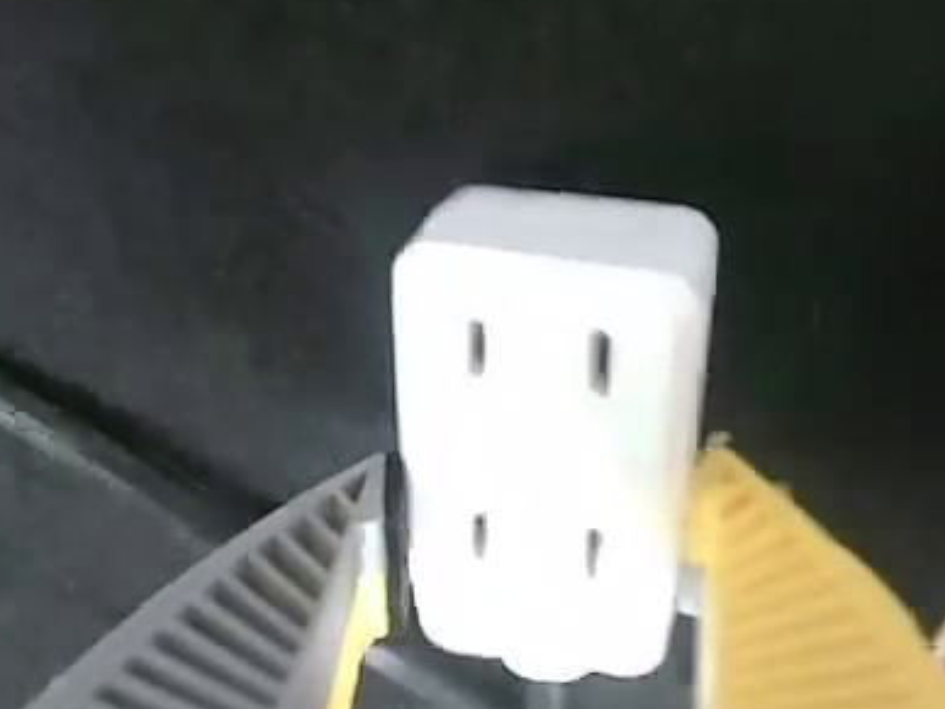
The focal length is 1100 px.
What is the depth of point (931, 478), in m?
0.14
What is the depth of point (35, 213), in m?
0.12
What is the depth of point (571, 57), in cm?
11.8
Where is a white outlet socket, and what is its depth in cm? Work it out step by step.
Pixel: (554, 444)
Edge pixels: (394, 420), (692, 452)
Apparent size = sqrt((692 - 394)**2 + (452 - 420)**2) = 300 px
Real size ~ 3.1 cm
Distance from the camera = focal length * real size / apparent size = 1100 * 3.1 / 300 = 11.4 cm
